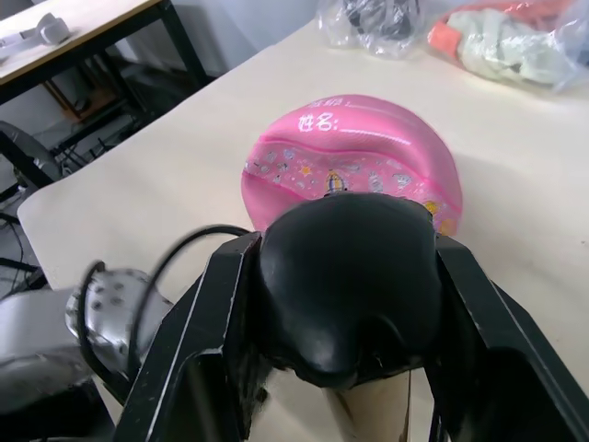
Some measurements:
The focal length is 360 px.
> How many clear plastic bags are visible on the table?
Two clear plastic bags are visible on the table.
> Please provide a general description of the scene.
A black gripper extends over a pale table, with a rounded pink item lying just beyond it. Items in clear plastic lie near the far edge, and a silver-coloured object and a black cable are at the left. Another table with a dark frame stands in the background.
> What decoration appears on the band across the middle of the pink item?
The band is decorated with small, colourful cartoon-style drawings.
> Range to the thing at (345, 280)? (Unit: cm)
6.3 cm
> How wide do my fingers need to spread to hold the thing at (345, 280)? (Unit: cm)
3.3 cm
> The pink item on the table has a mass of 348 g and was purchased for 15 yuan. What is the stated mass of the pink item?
348 g
